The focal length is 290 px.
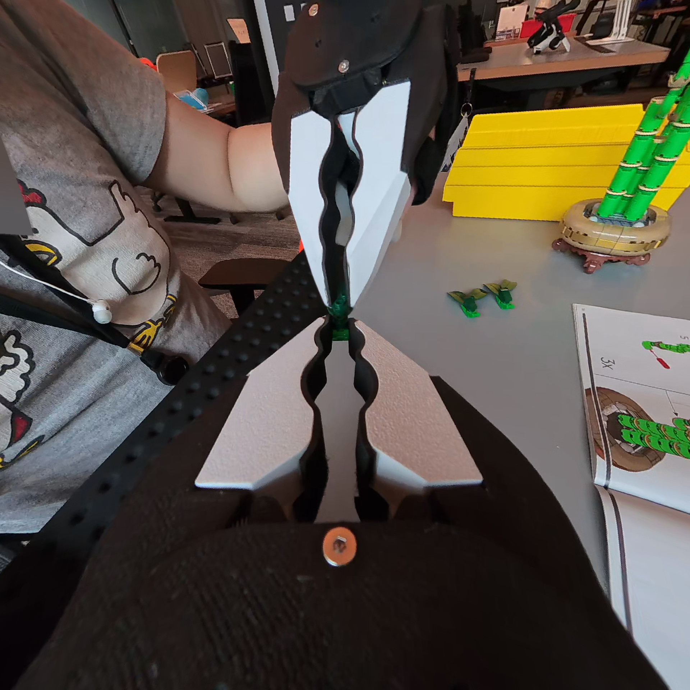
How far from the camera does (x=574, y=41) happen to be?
1575mm

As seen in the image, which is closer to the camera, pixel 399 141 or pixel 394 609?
pixel 394 609

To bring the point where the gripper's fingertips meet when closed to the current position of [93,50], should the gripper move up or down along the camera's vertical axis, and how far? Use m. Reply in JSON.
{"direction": "up", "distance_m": 0.260}

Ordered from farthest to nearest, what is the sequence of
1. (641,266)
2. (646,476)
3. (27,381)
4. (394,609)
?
(641,266), (27,381), (646,476), (394,609)

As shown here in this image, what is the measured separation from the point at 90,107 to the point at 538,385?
478 millimetres

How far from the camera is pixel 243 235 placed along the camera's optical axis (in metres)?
2.192

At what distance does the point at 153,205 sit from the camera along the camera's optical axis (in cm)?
284.4

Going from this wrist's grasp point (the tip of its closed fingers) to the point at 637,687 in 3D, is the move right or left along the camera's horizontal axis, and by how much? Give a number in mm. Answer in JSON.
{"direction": "right", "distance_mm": 41}

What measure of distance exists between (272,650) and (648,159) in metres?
0.458

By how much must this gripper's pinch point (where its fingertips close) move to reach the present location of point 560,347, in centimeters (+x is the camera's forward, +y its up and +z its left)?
(11.8, -1.6, -20.4)

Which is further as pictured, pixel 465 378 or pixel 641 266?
pixel 641 266

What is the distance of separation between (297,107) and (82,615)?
20.1 cm

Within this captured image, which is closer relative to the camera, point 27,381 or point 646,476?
point 646,476

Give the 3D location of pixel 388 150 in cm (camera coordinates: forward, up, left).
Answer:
(13.2, 8.8, -2.0)

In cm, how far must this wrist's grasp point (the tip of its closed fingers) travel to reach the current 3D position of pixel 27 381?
25.3

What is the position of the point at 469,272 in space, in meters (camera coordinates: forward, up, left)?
(0.370, 0.092, -0.158)

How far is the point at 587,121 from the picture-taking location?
482mm

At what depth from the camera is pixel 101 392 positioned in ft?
0.849

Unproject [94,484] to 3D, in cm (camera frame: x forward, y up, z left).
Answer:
(20.8, -10.0, 18.0)

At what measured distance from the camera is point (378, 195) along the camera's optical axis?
0.436ft

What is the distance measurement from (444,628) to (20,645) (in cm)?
24.3

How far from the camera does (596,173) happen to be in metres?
0.372

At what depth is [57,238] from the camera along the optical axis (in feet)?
0.758

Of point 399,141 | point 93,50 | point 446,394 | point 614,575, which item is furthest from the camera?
point 93,50

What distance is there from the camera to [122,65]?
0.283 m

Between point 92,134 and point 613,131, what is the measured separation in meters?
0.727

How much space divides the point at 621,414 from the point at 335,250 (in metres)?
0.244
